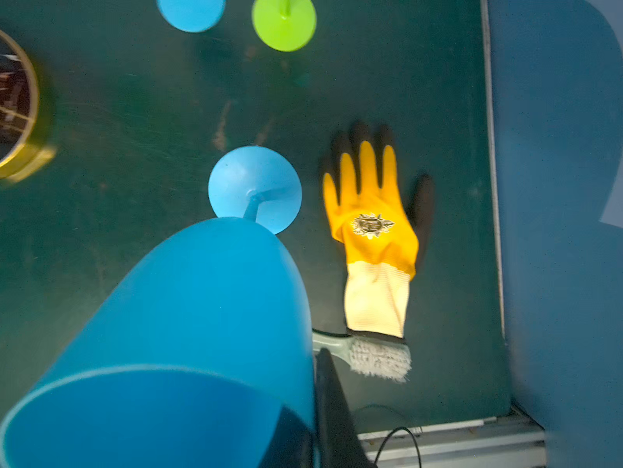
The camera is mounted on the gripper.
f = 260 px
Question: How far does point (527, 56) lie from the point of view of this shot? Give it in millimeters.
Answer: 327

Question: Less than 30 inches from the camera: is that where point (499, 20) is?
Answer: Yes.

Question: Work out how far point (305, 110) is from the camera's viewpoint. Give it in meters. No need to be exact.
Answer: 0.31

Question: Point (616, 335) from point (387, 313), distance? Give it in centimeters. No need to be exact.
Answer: 23

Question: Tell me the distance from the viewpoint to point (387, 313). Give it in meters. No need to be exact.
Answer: 0.29

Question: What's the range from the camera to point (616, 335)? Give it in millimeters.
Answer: 277

